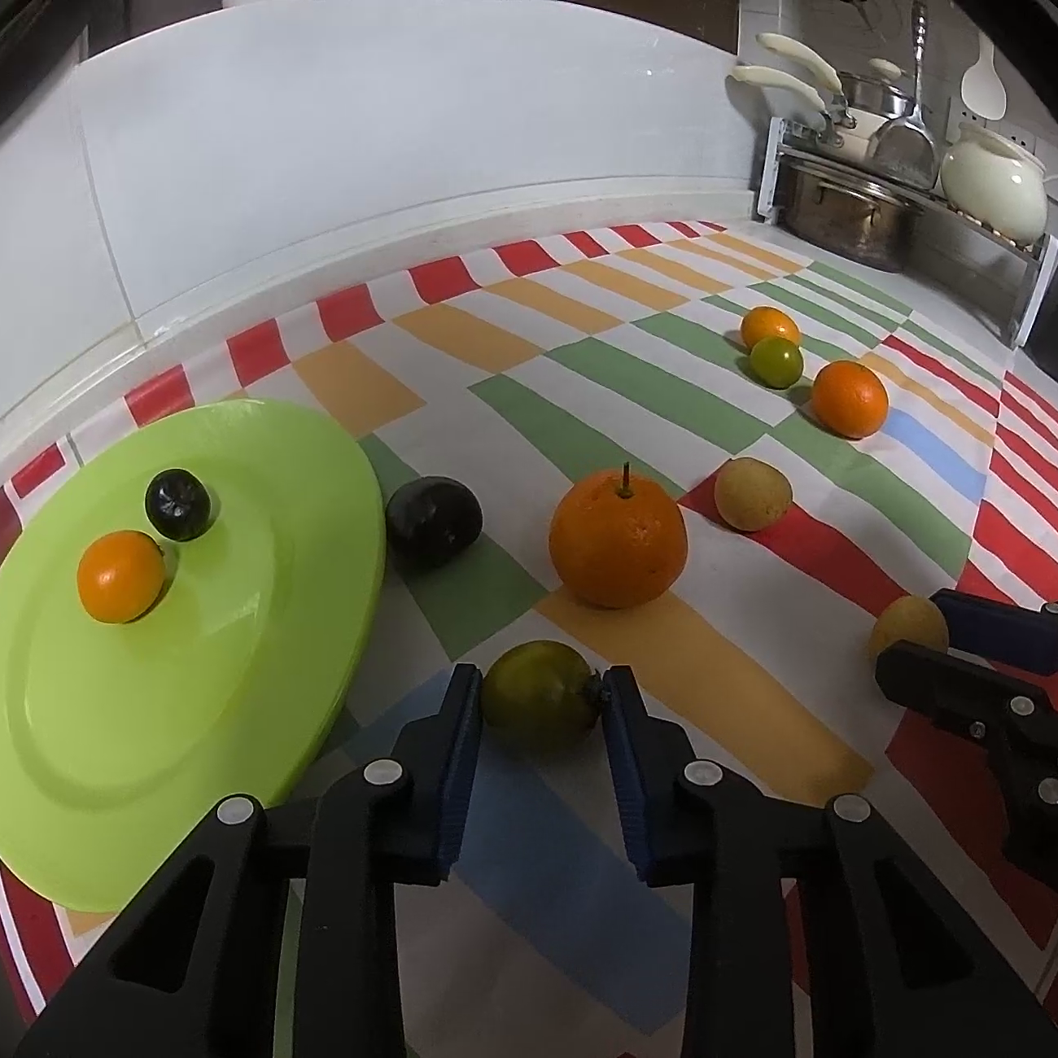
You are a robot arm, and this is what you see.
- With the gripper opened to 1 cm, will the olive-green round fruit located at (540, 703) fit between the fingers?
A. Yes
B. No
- B
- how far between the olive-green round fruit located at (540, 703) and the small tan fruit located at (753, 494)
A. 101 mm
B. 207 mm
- A
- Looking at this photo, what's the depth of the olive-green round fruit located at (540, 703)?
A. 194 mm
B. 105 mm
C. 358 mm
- B
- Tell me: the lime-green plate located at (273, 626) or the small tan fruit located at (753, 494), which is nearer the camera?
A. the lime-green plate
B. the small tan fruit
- A
